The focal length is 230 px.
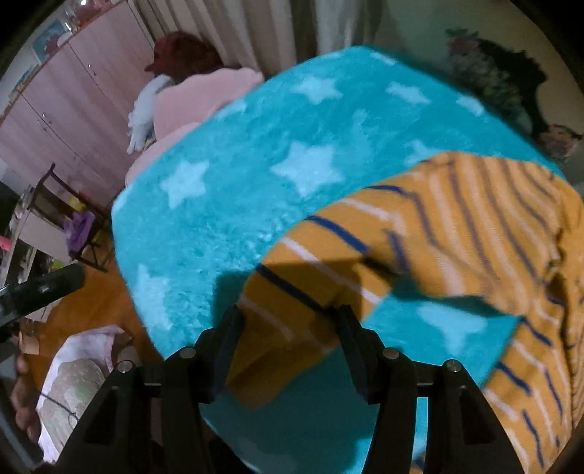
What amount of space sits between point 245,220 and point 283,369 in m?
0.087

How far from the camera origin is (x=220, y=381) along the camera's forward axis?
0.070 meters

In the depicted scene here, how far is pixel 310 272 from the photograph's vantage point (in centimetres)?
10.3

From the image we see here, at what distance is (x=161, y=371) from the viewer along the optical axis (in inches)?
2.51

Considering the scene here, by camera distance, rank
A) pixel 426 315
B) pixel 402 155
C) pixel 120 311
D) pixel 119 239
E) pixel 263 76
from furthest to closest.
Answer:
pixel 120 311 → pixel 263 76 → pixel 119 239 → pixel 402 155 → pixel 426 315

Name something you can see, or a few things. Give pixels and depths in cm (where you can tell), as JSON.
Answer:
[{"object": "blanket", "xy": [256, 153], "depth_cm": 15.1}, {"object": "pink chair", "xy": [190, 102], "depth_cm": 66.1}, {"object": "striped garment", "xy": [456, 226]}]

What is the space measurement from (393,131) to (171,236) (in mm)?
179

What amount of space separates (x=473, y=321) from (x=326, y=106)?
0.616 ft

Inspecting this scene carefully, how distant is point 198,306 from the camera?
120mm

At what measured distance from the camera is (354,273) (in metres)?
0.100

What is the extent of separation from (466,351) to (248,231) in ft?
0.473

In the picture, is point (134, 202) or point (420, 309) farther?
point (134, 202)

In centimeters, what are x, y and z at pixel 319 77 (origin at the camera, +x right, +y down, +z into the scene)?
(3.1, -17.5, 17.4)

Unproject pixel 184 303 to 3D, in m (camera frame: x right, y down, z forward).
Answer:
(-0.062, 0.031, 0.122)

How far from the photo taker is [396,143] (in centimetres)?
13.5

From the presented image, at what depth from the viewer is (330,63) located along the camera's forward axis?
0.603ft

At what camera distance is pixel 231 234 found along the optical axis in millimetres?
132

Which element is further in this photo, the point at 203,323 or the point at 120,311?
the point at 120,311
